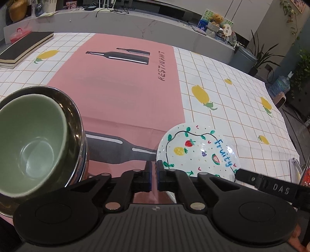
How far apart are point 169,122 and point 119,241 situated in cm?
22.1

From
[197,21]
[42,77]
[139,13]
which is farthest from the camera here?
[197,21]

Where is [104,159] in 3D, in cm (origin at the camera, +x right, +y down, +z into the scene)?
(-6.9, 4.0, 18.3)

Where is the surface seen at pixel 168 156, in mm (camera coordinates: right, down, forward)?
(17, 34, 186)

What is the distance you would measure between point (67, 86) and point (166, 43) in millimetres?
1332

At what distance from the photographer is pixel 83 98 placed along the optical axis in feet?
0.753

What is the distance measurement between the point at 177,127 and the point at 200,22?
162.7 centimetres

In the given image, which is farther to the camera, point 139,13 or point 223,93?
point 139,13

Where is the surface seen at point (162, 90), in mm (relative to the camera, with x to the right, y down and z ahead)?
(16, -83, 297)

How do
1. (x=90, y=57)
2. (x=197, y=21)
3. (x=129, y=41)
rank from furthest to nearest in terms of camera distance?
1. (x=197, y=21)
2. (x=129, y=41)
3. (x=90, y=57)

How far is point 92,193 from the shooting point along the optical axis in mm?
67

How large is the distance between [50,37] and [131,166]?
0.514 meters

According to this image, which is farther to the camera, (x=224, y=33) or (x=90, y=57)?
(x=224, y=33)

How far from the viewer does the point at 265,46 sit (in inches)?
48.52

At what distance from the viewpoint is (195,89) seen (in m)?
0.334

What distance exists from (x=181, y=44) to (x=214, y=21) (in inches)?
19.77

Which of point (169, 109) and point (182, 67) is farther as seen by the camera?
point (182, 67)

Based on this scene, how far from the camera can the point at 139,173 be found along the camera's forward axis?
10.3 cm

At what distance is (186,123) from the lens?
0.720 feet

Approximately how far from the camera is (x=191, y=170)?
7.43 inches

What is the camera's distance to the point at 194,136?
0.713ft

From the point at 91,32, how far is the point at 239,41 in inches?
68.07

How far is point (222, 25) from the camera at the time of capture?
1161 millimetres
